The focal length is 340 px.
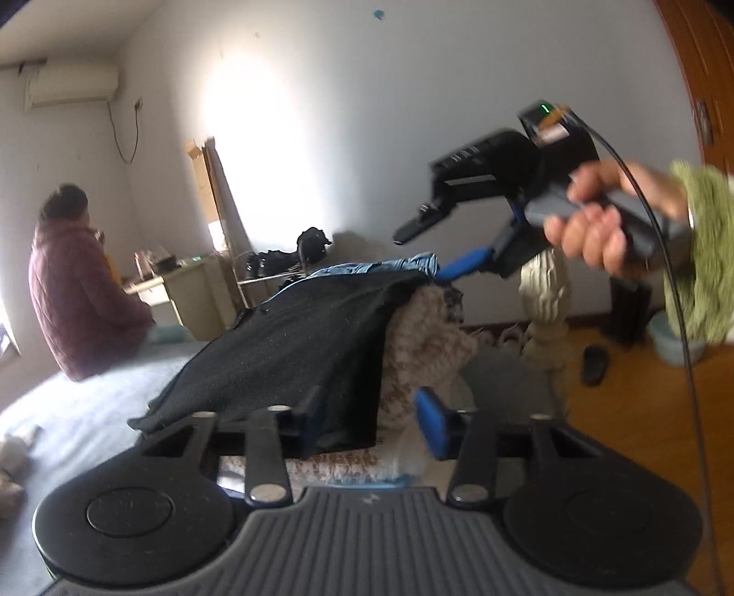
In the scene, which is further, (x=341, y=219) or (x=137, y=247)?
(x=137, y=247)

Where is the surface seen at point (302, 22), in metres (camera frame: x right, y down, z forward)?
(-0.313, -1.322, 1.121)

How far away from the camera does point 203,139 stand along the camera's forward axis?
1.51m

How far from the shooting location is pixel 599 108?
3.133 feet

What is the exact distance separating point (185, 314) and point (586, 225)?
1.75 metres

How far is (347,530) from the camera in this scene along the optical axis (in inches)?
2.02

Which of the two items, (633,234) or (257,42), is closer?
(633,234)

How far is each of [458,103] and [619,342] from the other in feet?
4.25

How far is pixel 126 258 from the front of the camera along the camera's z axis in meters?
1.80

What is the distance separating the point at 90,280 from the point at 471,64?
5.228 ft

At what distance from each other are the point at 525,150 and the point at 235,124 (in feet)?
5.47

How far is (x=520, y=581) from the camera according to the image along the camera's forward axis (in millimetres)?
37

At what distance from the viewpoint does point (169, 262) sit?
4.817 ft

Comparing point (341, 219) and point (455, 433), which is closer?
point (455, 433)

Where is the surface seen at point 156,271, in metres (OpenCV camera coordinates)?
(-1.054, -0.195, 1.436)

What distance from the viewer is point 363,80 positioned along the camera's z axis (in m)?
1.18

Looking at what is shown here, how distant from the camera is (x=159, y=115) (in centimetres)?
153.0
